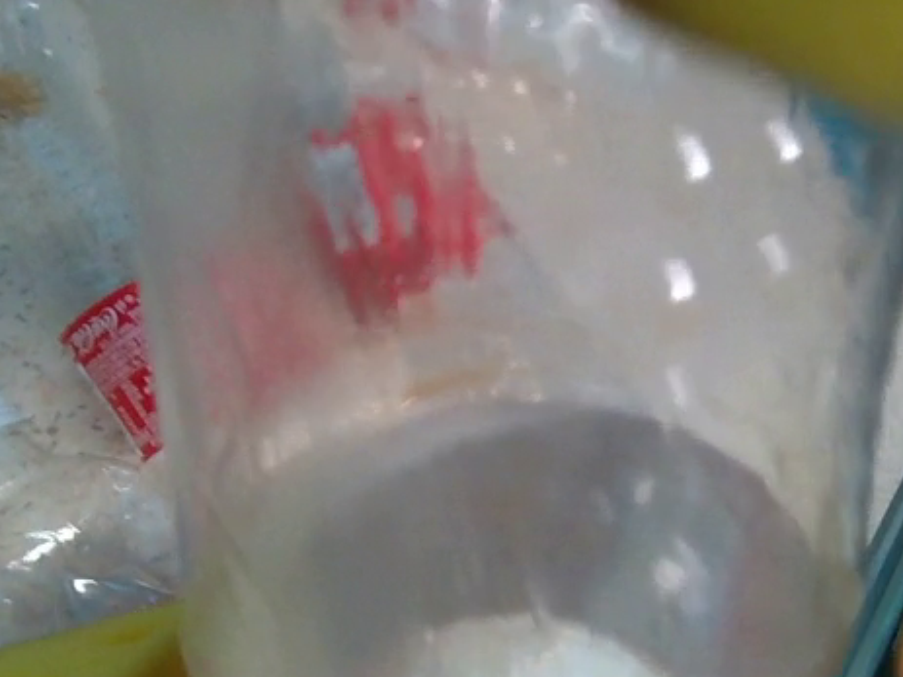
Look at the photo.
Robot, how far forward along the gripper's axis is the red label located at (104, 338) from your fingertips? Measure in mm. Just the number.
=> 127
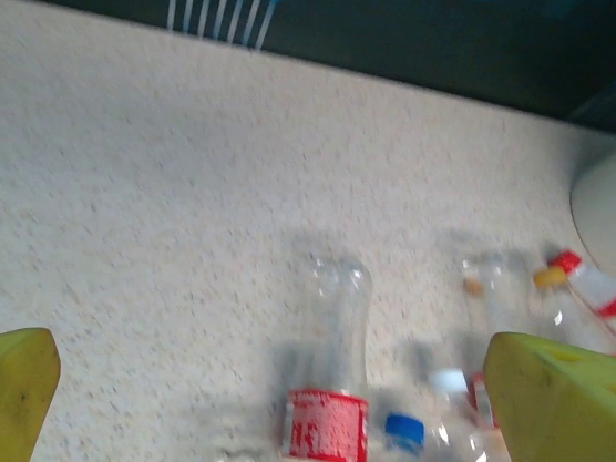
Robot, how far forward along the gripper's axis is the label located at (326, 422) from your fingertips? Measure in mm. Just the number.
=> 128
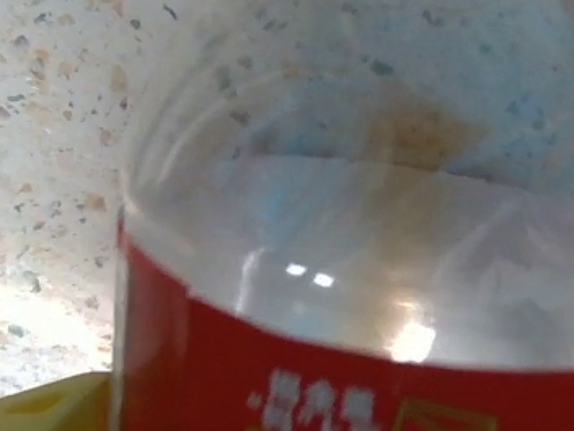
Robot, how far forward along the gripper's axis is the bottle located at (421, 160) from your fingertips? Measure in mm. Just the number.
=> 37
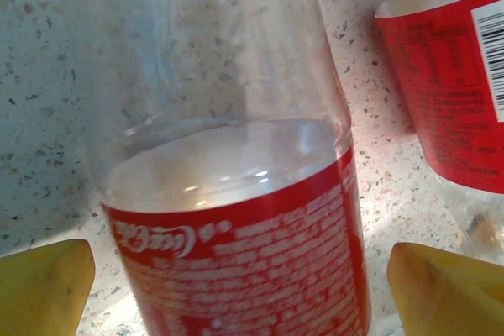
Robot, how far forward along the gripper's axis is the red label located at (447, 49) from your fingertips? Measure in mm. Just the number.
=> 26
